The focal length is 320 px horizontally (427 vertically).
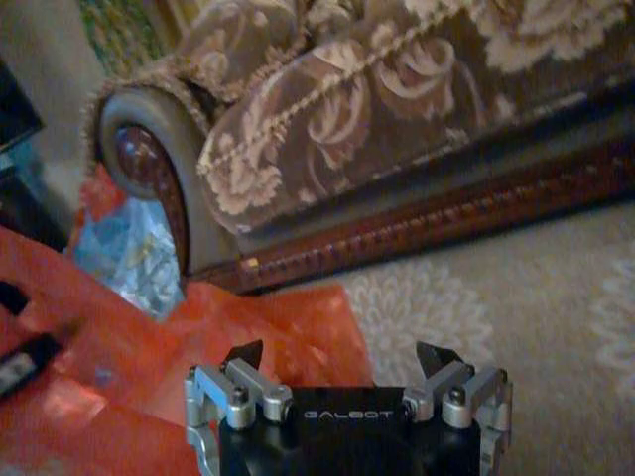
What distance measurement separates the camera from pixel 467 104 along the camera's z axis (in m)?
0.557

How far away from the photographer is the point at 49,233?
74.76 inches

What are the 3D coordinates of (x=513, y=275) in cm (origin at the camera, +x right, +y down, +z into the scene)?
(43.1, 5.2, 71.7)

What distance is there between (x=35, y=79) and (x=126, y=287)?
1630 millimetres

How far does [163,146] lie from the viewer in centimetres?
85.2

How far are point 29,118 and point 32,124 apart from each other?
25 millimetres

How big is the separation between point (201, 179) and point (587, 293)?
33.35 inches

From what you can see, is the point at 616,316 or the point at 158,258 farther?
the point at 158,258

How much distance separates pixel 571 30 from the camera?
1.591ft

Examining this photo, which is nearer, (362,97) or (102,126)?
(362,97)

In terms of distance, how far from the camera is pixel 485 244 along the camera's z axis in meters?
0.812

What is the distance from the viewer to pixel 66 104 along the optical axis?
2.079m

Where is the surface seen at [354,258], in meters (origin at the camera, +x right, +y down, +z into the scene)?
(0.091, 0.028, 0.854)

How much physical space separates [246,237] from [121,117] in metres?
0.398

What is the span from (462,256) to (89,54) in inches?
99.59

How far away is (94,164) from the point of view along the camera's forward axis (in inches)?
35.07

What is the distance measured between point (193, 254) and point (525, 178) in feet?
2.924

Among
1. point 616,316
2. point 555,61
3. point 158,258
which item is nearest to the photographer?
point 555,61

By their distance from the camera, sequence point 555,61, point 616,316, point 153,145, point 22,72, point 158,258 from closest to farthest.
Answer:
1. point 555,61
2. point 616,316
3. point 153,145
4. point 158,258
5. point 22,72

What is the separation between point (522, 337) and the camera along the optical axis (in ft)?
2.019

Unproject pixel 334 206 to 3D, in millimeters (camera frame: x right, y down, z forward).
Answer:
(37, -71, 816)

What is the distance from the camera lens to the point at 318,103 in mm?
641
